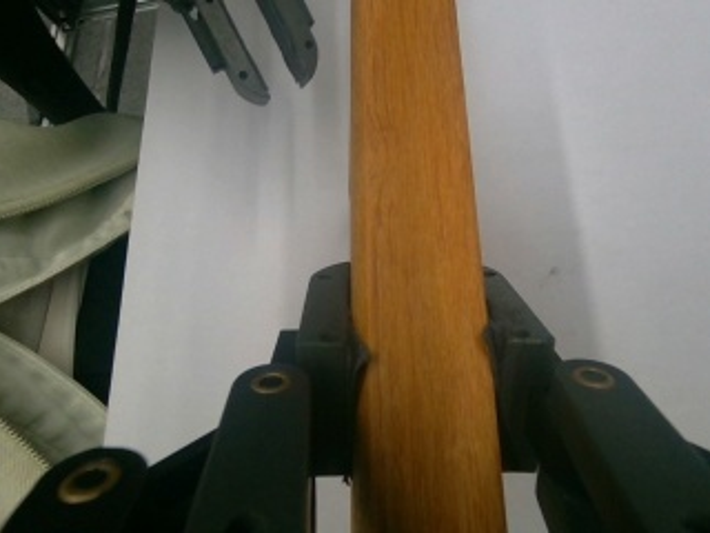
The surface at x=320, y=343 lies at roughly 78 millimeters from the camera.
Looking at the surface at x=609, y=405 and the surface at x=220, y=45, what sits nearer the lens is the surface at x=609, y=405.
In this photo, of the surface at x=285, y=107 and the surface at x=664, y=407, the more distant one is the surface at x=285, y=107.
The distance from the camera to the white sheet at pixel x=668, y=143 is 200 millimeters.
